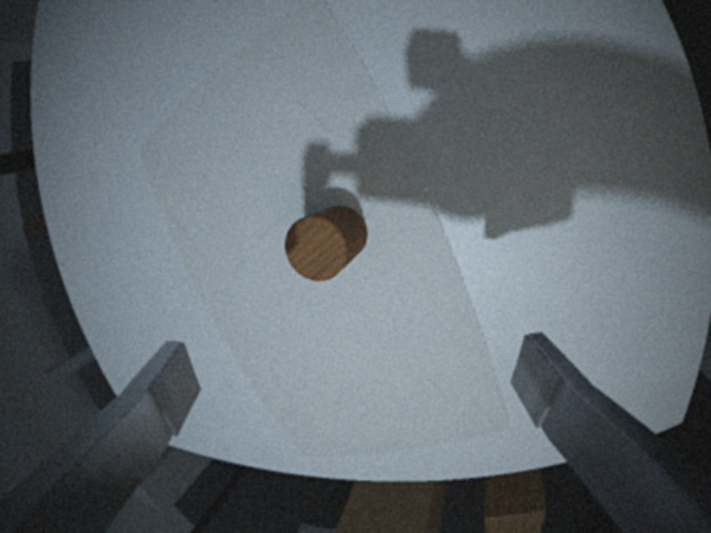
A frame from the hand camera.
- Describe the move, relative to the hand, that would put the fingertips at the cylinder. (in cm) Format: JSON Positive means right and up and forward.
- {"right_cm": -1.5, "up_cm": 1.6, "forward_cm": 8.6}
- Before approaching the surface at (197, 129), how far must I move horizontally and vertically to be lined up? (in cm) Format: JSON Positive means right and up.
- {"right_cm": -12.9, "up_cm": 9.0}
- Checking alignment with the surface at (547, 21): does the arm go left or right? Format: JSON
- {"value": "right"}
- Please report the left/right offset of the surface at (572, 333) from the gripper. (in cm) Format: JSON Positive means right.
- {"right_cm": 16.0}
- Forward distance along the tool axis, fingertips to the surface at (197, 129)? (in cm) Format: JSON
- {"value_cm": 17.5}
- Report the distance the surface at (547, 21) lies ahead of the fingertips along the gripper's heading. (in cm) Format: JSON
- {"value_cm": 10.2}
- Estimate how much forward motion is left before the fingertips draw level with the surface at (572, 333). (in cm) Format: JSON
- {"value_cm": 7.9}
